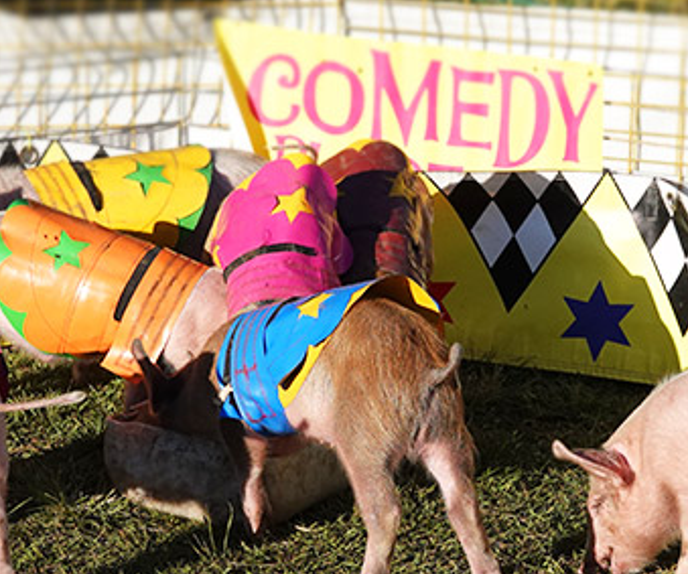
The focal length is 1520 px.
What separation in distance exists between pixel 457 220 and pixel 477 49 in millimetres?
1583

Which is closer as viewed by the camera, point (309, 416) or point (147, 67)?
point (309, 416)

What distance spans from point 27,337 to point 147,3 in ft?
4.78

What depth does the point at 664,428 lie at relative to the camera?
508 cm

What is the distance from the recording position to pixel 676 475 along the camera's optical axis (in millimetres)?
5046

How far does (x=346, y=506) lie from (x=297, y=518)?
8.0 inches

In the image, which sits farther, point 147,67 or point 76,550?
point 147,67

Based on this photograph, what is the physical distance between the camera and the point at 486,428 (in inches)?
240

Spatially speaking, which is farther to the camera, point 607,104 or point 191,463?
point 607,104

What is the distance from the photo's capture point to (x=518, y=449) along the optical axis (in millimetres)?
5975

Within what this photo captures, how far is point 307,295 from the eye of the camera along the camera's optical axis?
517 cm

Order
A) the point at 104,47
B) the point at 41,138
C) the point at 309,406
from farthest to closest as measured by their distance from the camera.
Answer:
the point at 41,138
the point at 104,47
the point at 309,406

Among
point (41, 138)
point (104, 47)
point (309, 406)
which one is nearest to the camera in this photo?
point (309, 406)

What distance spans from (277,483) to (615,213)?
2028mm

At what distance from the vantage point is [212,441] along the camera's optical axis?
5.35 meters

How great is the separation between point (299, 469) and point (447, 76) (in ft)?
8.73

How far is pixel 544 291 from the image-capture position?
6.53 metres

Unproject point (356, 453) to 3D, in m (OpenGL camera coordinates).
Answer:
(0.04, -0.52, -4.71)

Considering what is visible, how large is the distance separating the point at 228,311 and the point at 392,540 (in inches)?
44.7

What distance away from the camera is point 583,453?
5.10 meters

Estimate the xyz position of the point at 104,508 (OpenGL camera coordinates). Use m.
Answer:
(-0.85, -0.79, -5.36)

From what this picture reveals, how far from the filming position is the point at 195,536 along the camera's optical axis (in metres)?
5.25

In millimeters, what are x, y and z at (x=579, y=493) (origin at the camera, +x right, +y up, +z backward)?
(875, -771, -5695)
